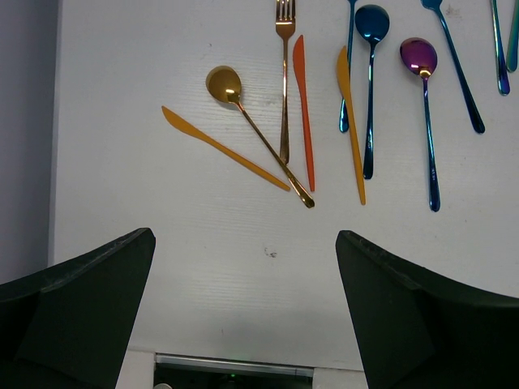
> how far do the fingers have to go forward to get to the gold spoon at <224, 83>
26.3cm
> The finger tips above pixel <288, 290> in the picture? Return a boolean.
true
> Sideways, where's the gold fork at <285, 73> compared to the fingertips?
3.9cm to the right
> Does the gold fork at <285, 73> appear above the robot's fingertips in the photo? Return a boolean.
true
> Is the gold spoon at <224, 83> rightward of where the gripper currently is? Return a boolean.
false
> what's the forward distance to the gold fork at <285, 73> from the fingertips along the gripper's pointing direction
27.6cm
